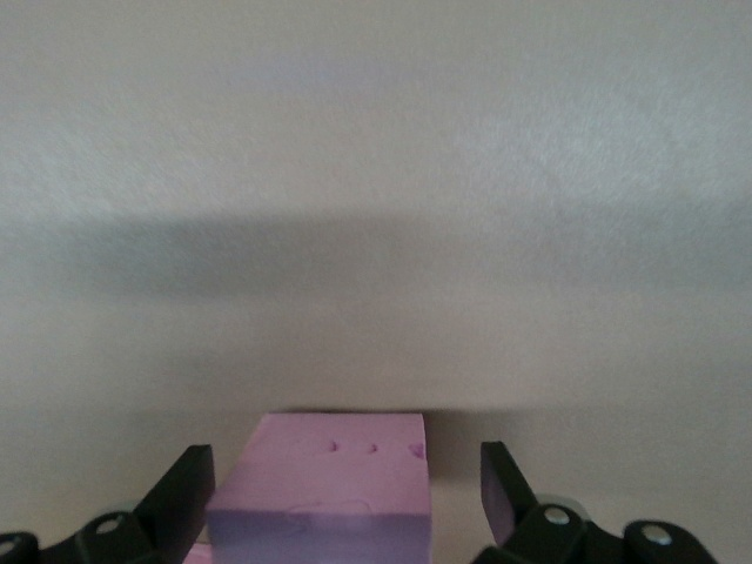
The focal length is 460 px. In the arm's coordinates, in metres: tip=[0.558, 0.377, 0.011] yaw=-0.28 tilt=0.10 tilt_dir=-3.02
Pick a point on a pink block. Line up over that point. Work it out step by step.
Pink block: pixel (323, 494)
Spot straight below the gripper: (348, 449)
Offset right in the picture ≈ -0.002 m
Offset up in the picture ≈ 0.006 m, after correcting for the viewing angle (in raw pixels, the point is below the landing spot)
Picture right, in the arm's axes = (cos(yaw), sin(yaw)) = (cos(-0.28), sin(-0.28)) = (0.961, -0.276)
Picture up, in the arm's axes = (-sin(yaw), cos(yaw)) = (0.276, 0.961)
Move = offset right × picture right + offset up × picture up = -0.002 × (0.961, -0.276) + 0.006 × (0.276, 0.961) = (0.000, 0.006) m
Goal = tip + move = (0.558, 0.377) + (0.000, 0.006) = (0.558, 0.383) m
Distance to move = √(0.000² + 0.006²) = 0.006 m
Lined up already (within 0.02 m)? 0.006 < 0.02, so yes
